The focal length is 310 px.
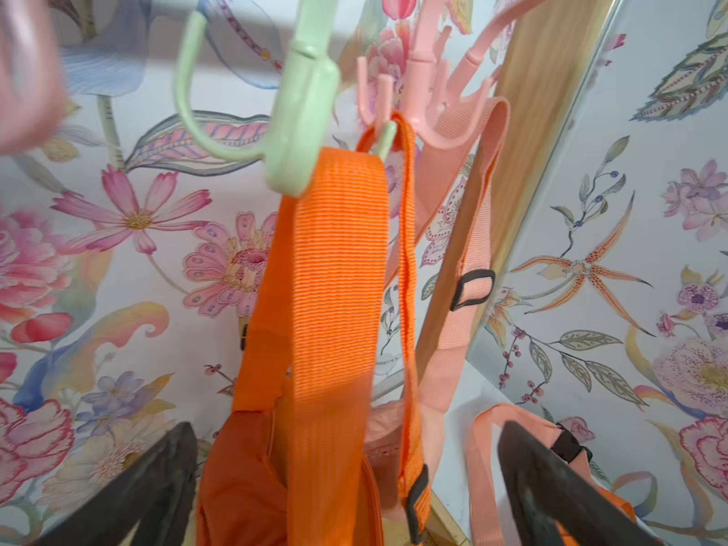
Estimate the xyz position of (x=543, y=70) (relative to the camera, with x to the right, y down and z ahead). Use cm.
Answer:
(10.7, -11.3, 18.6)

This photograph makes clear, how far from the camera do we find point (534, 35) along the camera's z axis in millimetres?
185

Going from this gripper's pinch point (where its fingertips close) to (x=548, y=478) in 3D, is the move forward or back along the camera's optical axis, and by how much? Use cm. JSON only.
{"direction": "back", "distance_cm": 2.0}

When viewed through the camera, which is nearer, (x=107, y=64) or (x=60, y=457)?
(x=107, y=64)

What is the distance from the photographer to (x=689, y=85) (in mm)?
403

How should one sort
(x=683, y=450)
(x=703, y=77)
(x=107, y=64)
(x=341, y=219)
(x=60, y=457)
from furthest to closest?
(x=683, y=450)
(x=703, y=77)
(x=60, y=457)
(x=107, y=64)
(x=341, y=219)

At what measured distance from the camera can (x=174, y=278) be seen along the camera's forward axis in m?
0.296

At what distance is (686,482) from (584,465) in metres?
0.138

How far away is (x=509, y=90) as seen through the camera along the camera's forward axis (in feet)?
0.663

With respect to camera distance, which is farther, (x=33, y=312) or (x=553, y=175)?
(x=553, y=175)

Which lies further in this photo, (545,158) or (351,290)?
(545,158)

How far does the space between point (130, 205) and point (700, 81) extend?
0.651 meters

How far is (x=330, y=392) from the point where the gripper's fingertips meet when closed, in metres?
0.026

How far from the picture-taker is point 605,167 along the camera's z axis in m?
0.486

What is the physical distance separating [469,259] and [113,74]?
0.275 metres

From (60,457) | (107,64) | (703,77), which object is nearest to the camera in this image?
(107,64)

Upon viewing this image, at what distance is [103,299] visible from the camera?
26.5cm

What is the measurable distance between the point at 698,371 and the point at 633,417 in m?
0.119

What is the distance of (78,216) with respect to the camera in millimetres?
225

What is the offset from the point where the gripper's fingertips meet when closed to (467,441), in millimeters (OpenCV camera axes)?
(179, 220, 442)

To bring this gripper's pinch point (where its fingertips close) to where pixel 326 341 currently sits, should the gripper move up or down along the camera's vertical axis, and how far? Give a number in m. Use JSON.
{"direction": "up", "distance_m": 0.024}

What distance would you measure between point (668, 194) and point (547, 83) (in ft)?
1.300

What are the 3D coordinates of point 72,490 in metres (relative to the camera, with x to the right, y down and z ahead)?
(-0.331, 0.231, 0.335)

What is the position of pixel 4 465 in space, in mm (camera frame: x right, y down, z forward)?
(-345, 173, 280)

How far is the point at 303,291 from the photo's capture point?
0.354 ft

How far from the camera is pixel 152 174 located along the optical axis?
0.796 feet

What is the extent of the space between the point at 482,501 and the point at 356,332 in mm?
471
